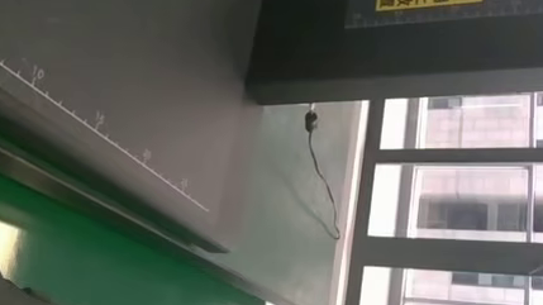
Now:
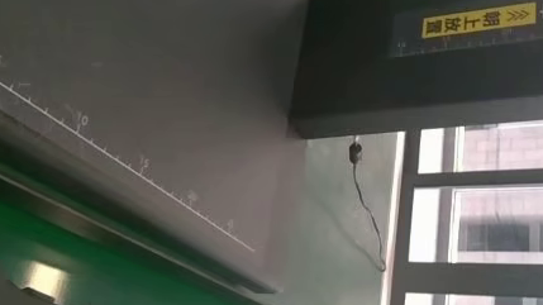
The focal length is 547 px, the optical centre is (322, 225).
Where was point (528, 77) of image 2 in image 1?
[473, 53]
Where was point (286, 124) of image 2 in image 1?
[243, 90]
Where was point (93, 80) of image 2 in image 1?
[49, 35]
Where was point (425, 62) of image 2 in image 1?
[379, 35]
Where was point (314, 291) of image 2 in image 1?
[269, 255]
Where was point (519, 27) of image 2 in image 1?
[467, 4]
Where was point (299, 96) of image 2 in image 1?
[256, 63]
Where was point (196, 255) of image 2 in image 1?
[151, 212]
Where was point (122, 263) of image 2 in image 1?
[77, 219]
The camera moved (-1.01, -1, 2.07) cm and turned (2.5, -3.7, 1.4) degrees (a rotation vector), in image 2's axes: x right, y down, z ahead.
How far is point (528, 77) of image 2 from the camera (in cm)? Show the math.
In image 1: (473, 53)
Lens distortion: small
Corrected for the turn = (473, 53) rotated by (-2.5, 3.7, -1.4) degrees = (505, 72)
Parallax in x = 505 − 528 = -23 px
Pixels from centre = 505 − 322 = 183 px
Depth = (focal length × move right − pixels from centre × move ahead) / parallax = (547 × (-1.01) − 183 × 2.07) / (-23) = (-552.47 − 378.81) / (-23) = -931.28 / (-23) = 40.5 cm
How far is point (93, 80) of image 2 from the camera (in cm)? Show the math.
In image 1: (49, 35)
Lens distortion: small
Corrected for the turn = (49, 35) rotated by (-2.5, 3.7, -1.4) degrees = (91, 72)
Parallax in y = 72 − 80 = -8 px, too small to triangulate
Estimated depth ≈ 28.6 cm
